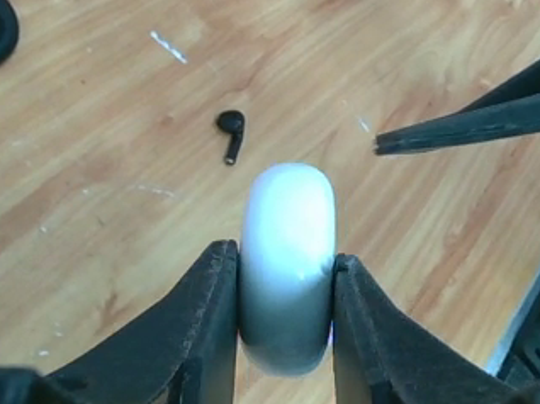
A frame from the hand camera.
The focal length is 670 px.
Measured from the camera, point 455,138 is 152mm away.
The camera sees point 46,28 at a depth of 357mm.
distance from point 360,381 to point 455,138 is roughly 83mm
